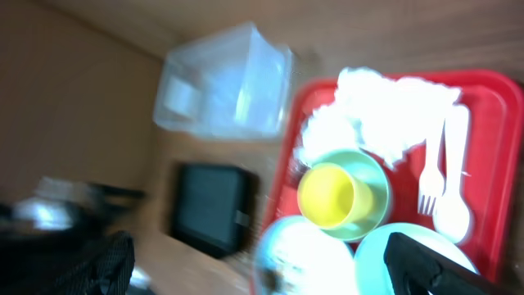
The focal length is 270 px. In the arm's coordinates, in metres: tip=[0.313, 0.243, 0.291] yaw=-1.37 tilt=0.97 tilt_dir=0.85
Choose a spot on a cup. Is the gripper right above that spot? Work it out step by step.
Cup: at (336, 196)
Spot straight below the gripper: (420, 232)
Gap right in the picture ≈ -0.086 m
Gap up in the picture ≈ 0.042 m
Picture right, in the arm's axes = (cos(yaw), sin(yaw)) = (cos(-1.37), sin(-1.37)) = (0.199, -0.980)
Picture up, in the arm's axes = (-sin(yaw), cos(yaw)) = (0.980, 0.199)
Move = gap right × picture right + gap up × picture up = -0.086 × (0.199, -0.980) + 0.042 × (0.980, 0.199) = (0.024, 0.093) m
New position = tip + move = (0.313, 0.243) + (0.024, 0.093) = (0.337, 0.336) m
Length of the move = √(0.024² + 0.093²) = 0.096 m
Lined up (within 0.02 m)? 0.096 ≥ 0.02, so no
